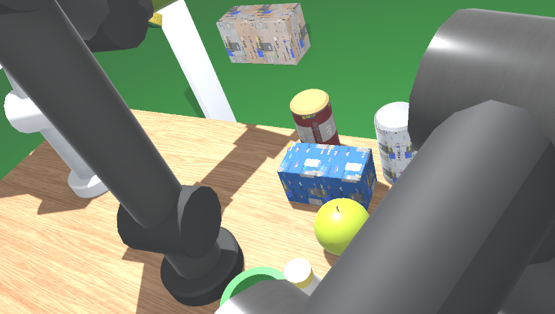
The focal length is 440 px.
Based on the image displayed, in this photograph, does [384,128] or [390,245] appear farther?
[384,128]

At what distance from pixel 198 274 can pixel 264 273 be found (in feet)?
0.337

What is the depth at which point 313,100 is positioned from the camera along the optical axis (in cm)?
70.8

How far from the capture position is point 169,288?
0.628m

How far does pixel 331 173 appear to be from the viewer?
0.647m

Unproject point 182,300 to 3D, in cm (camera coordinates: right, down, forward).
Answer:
(-13.7, 20.5, 62.5)

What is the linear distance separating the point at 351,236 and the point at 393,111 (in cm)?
19.3

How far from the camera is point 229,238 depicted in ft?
2.175

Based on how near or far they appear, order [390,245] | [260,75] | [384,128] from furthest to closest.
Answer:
[260,75] → [384,128] → [390,245]

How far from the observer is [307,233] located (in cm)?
67.3

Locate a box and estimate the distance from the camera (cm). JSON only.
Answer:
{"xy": [327, 173], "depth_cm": 64.9}

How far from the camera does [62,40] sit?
1.259 ft

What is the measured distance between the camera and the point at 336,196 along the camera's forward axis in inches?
26.41

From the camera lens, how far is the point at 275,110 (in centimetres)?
253.8

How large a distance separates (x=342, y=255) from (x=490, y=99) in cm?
12.2

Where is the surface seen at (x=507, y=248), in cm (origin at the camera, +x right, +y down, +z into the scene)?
(11.4, 4.5, 22.0)

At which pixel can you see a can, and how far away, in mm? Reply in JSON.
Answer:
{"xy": [314, 118], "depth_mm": 698}

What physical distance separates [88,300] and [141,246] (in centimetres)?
21.0
